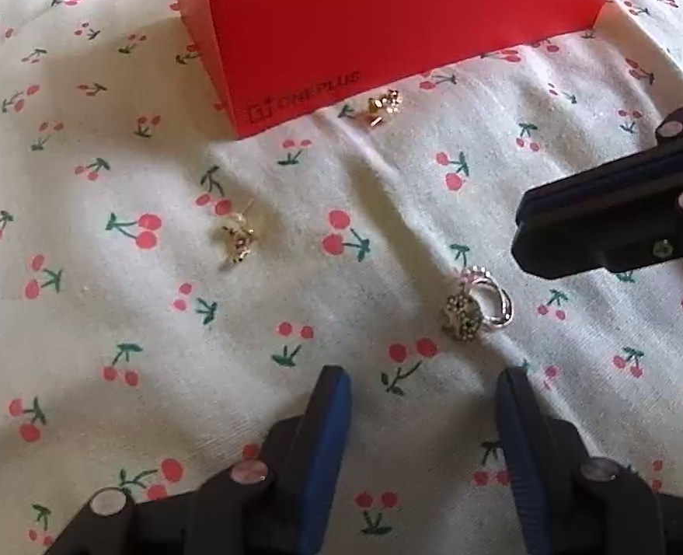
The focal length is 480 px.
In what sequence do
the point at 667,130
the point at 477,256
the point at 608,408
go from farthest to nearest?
the point at 477,256 > the point at 608,408 > the point at 667,130

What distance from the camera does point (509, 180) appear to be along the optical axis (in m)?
0.153

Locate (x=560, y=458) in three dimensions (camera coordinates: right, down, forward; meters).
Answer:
(0.040, 0.035, 0.079)

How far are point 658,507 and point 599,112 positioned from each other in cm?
15.7

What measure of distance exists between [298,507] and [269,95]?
0.122 metres

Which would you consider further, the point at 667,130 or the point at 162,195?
the point at 162,195

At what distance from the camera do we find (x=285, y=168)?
0.151 m

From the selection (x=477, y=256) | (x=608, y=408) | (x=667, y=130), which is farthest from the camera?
(x=477, y=256)

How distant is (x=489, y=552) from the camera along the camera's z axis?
0.104 metres

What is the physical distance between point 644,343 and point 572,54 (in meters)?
0.132

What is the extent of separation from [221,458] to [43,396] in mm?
56

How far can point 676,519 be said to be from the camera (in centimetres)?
5.9

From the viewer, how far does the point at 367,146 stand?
6.08 inches

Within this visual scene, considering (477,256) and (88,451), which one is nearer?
(88,451)

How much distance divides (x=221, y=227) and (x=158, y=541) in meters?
0.095

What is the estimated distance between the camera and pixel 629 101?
0.164m

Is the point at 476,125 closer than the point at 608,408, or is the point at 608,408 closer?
the point at 608,408

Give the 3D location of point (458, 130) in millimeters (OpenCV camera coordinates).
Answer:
(40, -51, 156)

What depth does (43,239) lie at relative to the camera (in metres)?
0.133

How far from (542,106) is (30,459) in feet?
0.693

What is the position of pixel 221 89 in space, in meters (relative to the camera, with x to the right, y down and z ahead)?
(-0.043, -0.062, 0.150)

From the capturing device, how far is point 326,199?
14.7 centimetres

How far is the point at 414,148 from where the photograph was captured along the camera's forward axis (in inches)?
6.06
